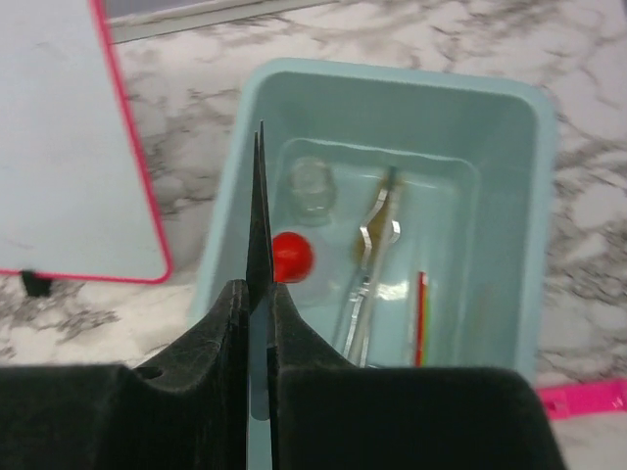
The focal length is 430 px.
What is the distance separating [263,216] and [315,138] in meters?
0.277

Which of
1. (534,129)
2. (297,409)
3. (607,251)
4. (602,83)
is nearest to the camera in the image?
(297,409)

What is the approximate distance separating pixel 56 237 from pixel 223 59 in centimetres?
26.5

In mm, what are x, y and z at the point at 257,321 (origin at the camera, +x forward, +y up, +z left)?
(134, -28, 18)

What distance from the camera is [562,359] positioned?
0.395 m

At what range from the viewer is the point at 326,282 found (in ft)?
1.365

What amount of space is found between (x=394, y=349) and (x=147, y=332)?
0.244 m

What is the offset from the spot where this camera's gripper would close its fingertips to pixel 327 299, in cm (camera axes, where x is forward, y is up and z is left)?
(26.5, -4.2, -3.1)

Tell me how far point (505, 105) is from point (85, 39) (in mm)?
285

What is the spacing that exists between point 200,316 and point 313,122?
194 mm

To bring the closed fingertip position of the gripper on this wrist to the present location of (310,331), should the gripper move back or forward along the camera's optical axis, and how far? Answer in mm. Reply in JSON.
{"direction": "back", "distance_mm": 50}

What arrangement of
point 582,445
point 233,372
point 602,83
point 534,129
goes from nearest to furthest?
point 233,372 < point 534,129 < point 582,445 < point 602,83

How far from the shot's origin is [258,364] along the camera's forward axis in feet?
0.428

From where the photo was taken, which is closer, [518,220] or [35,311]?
[518,220]

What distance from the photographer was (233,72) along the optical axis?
1.550 ft

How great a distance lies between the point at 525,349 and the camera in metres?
0.262

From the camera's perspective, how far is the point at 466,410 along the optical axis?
0.033 m

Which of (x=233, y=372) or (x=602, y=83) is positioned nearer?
(x=233, y=372)

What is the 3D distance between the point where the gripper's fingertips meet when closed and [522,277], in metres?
0.193

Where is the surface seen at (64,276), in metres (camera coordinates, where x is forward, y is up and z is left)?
(0.404, -0.042, 0.250)

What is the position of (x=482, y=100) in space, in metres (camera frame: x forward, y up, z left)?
(0.304, 0.093, -0.116)

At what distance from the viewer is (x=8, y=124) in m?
0.311

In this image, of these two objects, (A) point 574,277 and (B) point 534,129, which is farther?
(A) point 574,277

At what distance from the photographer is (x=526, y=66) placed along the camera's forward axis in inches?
17.85

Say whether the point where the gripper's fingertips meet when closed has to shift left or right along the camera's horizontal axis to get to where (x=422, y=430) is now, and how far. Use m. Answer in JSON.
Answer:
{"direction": "right", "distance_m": 0.027}

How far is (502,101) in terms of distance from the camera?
300 mm

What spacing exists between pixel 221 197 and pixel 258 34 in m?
0.277
